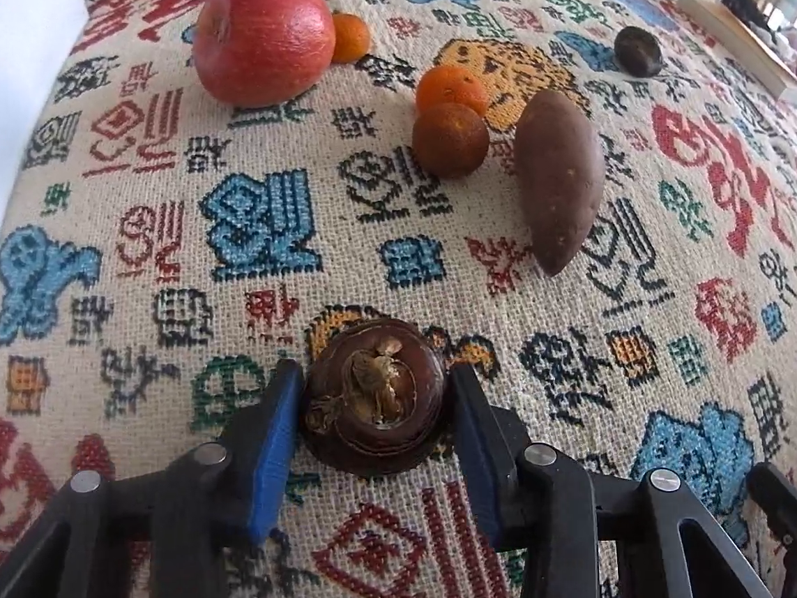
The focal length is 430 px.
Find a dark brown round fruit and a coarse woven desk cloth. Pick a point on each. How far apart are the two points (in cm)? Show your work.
Dark brown round fruit: at (448, 135), depth ≈ 15.8 cm
Coarse woven desk cloth: at (181, 238), depth ≈ 15.1 cm
Gap across the image ≈ 10.9 cm
Depth gap = 15.8 - 15.1 = 0.7 cm
Distance = sqrt(gap across the image^2 + depth gap^2) = sqrt(10.9^2 + 0.7^2) = 10.9 cm
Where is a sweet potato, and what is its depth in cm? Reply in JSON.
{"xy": [557, 151], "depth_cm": 14.6}
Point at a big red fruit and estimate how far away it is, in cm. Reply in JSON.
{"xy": [266, 28], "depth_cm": 14.7}
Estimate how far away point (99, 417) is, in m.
0.11
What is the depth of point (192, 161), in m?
0.17
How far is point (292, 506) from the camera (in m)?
0.11
